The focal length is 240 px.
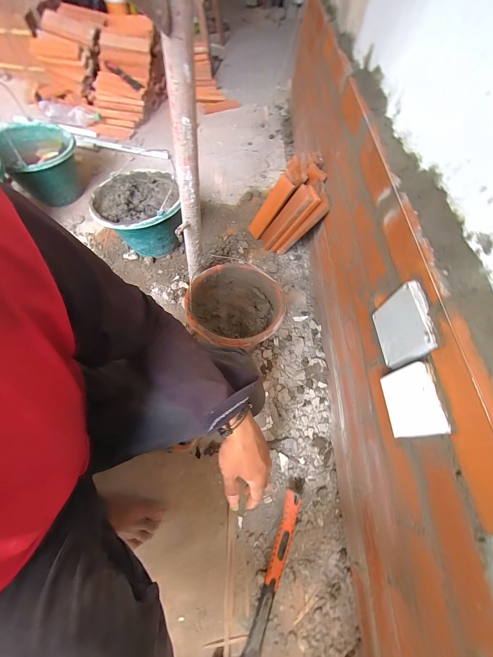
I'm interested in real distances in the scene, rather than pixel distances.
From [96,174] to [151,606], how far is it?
1.339 m

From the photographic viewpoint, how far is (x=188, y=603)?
45.7cm

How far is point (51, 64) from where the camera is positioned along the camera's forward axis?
46.88 inches

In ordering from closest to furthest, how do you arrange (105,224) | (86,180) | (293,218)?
(105,224) → (293,218) → (86,180)

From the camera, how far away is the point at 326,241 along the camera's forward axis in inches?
29.48

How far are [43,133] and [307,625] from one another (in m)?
1.573

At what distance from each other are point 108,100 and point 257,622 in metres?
1.941

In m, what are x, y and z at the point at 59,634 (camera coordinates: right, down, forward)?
(-0.155, 0.254, 0.198)

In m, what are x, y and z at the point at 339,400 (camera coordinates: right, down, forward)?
(0.227, 0.176, 0.585)

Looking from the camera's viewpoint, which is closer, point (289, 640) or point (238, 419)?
point (238, 419)

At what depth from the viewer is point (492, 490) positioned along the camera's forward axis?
0.803 feet

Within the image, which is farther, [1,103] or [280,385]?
[1,103]

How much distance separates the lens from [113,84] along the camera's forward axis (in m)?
1.177

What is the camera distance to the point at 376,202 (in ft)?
1.549

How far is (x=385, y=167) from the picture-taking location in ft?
1.431

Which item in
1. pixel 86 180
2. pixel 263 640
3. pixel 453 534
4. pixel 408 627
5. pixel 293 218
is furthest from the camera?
pixel 86 180

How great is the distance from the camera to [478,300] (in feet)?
0.961

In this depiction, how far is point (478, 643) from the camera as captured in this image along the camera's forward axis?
0.246 meters

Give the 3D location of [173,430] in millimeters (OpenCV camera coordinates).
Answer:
(-120, 168, 393)

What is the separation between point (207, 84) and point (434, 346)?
1.892m

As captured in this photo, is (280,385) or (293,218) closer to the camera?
(280,385)

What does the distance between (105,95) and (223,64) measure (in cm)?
91.4

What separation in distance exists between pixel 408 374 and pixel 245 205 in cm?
89.2
